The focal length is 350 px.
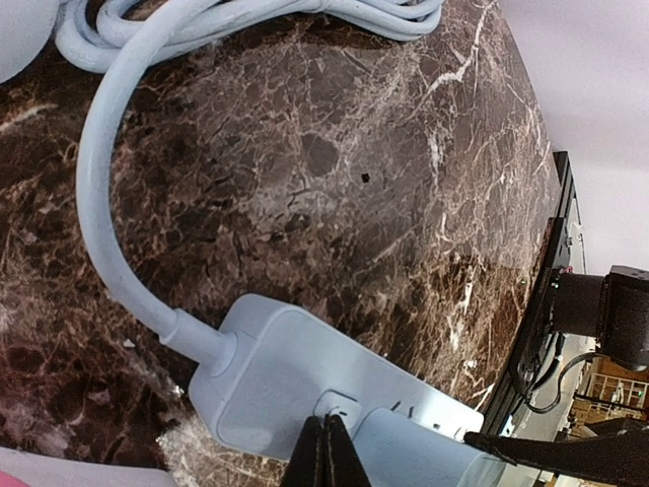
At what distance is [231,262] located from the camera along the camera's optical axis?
0.108 meters

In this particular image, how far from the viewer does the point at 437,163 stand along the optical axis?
0.571 ft

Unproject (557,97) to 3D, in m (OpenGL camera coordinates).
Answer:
(0.304, 0.185, -0.339)

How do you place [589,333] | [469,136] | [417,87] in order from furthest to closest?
[589,333], [469,136], [417,87]

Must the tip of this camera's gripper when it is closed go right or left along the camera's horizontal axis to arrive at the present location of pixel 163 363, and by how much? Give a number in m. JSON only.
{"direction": "left", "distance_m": 0.049}

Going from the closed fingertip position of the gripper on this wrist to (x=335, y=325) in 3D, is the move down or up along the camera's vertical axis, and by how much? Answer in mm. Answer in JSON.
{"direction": "up", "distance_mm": 22}

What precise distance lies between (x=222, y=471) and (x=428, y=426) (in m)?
0.086

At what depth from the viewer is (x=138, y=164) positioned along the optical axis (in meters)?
0.088

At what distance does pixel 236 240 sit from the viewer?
0.355 feet

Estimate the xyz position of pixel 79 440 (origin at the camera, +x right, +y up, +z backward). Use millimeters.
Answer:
(-71, -59, -76)

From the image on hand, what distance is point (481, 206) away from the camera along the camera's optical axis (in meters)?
0.208

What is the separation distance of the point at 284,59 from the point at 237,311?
0.292ft

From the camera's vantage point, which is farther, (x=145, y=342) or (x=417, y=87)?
(x=417, y=87)

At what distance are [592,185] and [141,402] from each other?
57.2cm

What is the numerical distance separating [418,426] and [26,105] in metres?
0.149

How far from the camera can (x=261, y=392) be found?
83 millimetres

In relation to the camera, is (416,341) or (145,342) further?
(416,341)

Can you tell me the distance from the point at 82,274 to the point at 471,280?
203 millimetres

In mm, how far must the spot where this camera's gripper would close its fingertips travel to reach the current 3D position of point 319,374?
17

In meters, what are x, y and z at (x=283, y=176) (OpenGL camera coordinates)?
(-0.011, 0.023, -0.117)

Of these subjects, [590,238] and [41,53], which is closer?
[41,53]

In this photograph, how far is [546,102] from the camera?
354 mm

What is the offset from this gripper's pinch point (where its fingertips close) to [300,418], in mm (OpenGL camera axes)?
(-7, 5, 3)

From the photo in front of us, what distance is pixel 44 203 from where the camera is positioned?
7.2 centimetres

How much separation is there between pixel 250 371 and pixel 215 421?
0.64 inches

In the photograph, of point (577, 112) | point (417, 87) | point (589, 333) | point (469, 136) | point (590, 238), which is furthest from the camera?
point (590, 238)

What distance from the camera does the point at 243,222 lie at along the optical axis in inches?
4.30
